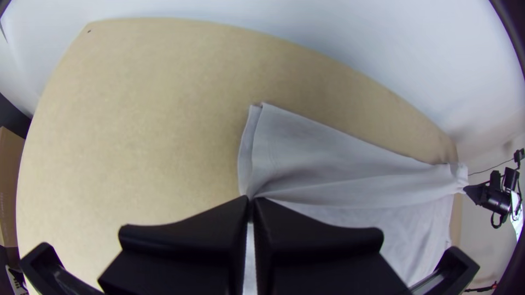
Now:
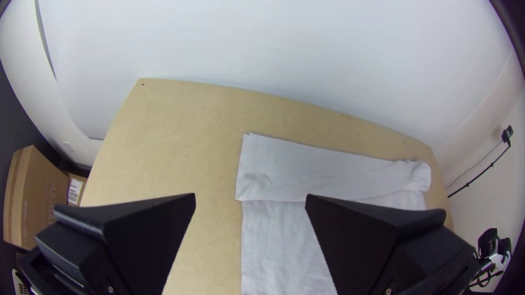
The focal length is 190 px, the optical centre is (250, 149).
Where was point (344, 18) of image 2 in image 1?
out of view
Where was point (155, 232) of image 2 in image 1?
on the gripper
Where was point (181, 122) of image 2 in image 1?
[129, 91]
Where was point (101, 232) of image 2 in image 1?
on the gripper
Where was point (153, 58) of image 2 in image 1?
out of view
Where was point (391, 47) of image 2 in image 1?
[469, 27]
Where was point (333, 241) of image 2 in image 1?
on the gripper
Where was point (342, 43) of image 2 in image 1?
out of view
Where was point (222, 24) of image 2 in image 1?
out of view
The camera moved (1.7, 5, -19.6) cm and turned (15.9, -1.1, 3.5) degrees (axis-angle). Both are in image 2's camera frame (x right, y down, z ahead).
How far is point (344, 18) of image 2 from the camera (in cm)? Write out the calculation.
In image 1: out of view, so can't triangulate
Depth ≈ 29.4 cm
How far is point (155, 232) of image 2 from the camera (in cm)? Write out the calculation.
In image 1: it moves with the camera, so can't triangulate
Depth ≈ 6.2 cm
